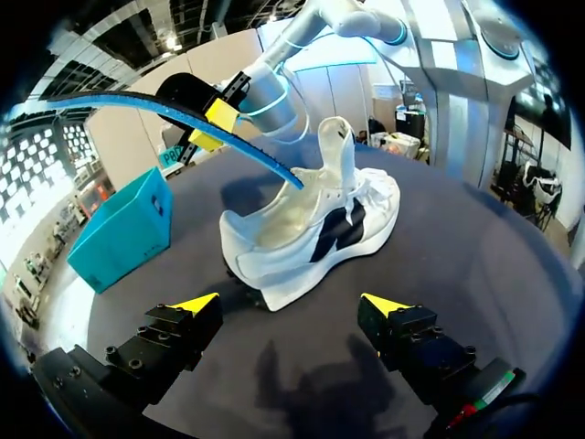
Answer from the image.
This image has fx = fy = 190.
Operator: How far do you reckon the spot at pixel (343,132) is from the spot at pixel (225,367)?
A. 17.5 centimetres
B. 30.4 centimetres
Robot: B
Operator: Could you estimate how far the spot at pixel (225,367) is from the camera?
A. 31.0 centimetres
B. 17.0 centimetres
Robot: B
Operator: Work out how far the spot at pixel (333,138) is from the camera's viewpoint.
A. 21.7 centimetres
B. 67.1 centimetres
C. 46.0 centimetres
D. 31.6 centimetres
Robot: A
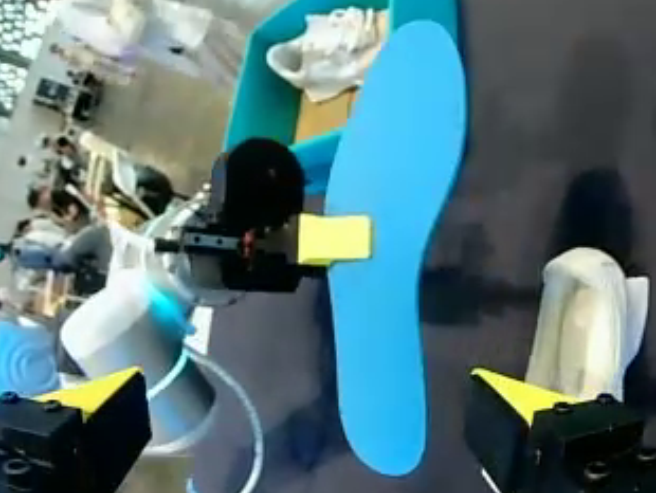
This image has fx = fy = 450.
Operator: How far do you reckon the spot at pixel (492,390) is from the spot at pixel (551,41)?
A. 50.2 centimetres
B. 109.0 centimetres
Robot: A
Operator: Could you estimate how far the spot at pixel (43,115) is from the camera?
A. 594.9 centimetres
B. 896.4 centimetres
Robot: A
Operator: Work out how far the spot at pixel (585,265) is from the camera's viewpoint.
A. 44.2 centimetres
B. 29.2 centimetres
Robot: B
